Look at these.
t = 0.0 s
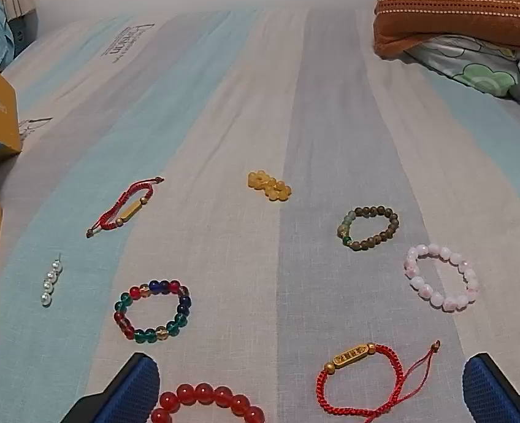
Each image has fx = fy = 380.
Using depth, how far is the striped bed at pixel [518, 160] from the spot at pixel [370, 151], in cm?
About 24.0cm
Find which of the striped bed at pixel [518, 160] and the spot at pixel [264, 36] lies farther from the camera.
The spot at pixel [264, 36]
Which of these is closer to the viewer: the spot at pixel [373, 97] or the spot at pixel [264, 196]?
The spot at pixel [264, 196]
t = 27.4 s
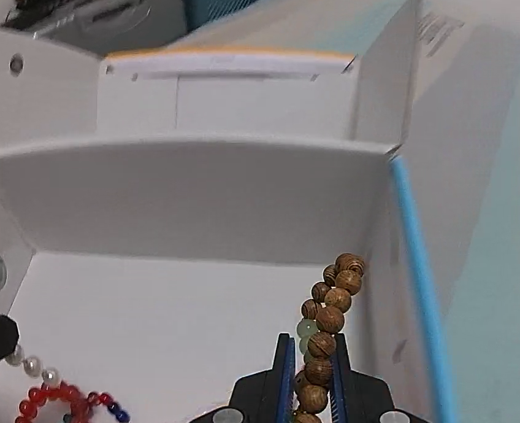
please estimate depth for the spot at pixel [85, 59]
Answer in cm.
About 42.2cm
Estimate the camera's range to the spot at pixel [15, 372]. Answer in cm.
About 24.9cm
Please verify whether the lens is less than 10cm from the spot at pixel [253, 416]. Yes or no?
Yes
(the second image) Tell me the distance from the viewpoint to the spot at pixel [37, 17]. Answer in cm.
About 65.0cm
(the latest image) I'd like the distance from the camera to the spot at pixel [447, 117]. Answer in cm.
About 51.5cm
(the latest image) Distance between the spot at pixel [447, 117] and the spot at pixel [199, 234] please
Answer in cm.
About 42.8cm
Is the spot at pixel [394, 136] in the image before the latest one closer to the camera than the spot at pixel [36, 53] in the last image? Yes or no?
No
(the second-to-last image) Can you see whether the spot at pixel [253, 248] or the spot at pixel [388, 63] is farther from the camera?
The spot at pixel [388, 63]
